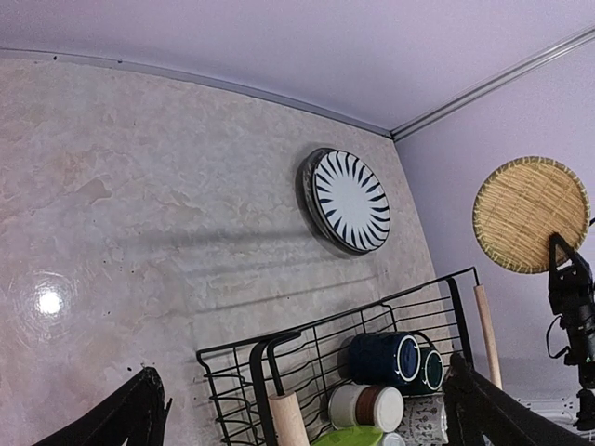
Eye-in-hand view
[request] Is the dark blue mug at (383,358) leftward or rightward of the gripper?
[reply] Should be right.
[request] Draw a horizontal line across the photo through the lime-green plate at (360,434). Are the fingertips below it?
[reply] Nope.
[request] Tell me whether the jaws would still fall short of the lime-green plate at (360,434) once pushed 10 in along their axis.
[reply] Nope.
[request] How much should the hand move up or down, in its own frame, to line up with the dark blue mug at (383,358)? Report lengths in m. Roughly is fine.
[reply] Go 0.27 m down.
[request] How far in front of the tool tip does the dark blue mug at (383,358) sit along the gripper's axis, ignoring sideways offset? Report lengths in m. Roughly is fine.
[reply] Close to 0.24 m.
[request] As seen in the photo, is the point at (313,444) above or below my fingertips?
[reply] In the photo, the point at (313,444) is below the fingertips.
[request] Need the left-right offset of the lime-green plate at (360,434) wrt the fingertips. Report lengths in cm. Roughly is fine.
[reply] Just about 7 cm right.
